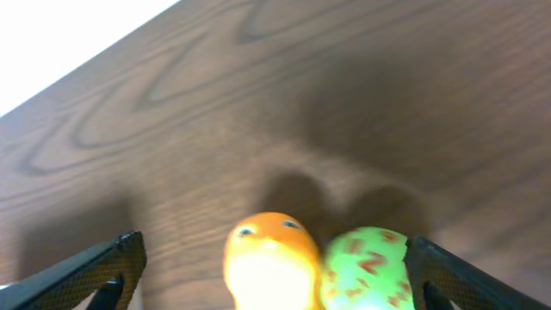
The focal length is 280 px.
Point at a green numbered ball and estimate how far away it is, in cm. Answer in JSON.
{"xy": [364, 278], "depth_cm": 13.8}
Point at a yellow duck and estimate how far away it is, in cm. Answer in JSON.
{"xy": [272, 275], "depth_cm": 15.5}
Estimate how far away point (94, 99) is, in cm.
34.3
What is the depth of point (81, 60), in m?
0.362
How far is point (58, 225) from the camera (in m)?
0.315
